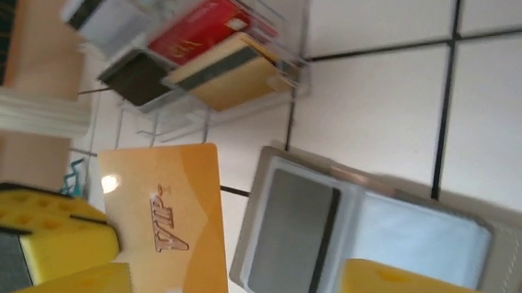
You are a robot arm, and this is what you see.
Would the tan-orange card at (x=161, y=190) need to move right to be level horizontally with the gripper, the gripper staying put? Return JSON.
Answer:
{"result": true}
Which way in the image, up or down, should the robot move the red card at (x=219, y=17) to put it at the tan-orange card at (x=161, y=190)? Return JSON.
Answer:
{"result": "down"}
